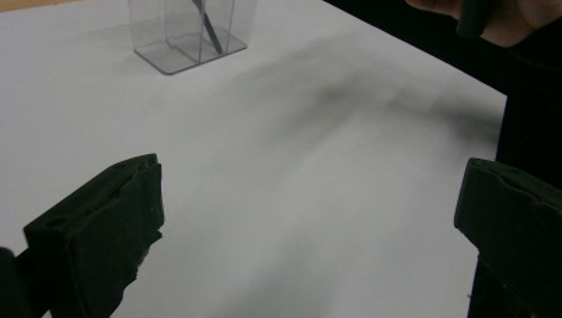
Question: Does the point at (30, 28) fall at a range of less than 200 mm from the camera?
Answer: No.

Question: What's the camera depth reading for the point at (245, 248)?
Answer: Depth: 206 mm.

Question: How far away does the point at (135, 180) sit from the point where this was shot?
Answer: Around 74 mm.

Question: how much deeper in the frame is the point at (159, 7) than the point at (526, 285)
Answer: By about 209 mm.

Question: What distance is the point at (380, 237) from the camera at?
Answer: It's roughly 240 mm from the lens.

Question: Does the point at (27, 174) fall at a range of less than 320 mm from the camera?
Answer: Yes.

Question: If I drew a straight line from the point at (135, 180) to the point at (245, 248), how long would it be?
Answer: That's roughly 143 mm.

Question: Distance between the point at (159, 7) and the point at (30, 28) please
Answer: roughly 149 mm

